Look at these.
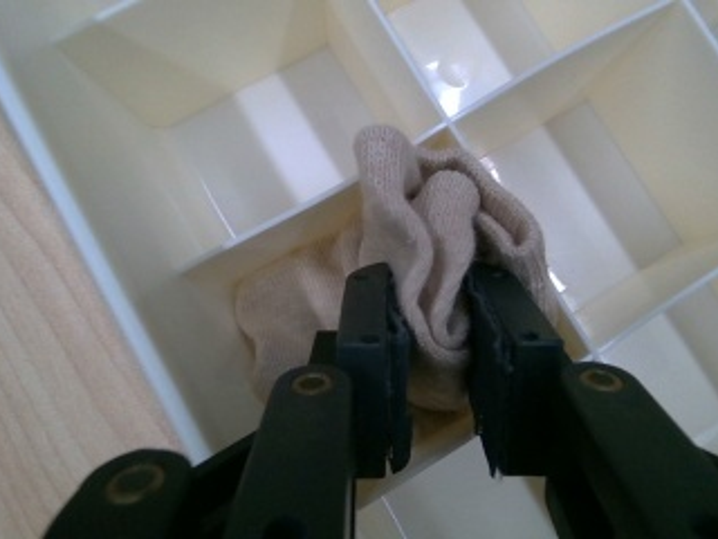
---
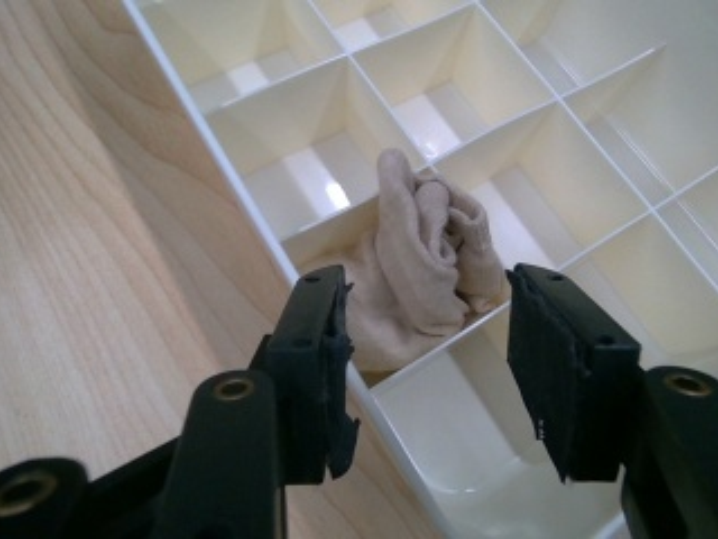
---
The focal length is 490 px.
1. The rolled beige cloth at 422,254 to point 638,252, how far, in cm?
10.1 cm.
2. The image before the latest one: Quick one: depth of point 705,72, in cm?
11.1 cm.
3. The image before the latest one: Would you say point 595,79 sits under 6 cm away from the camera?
No.
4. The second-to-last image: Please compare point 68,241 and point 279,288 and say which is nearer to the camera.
Point 279,288.
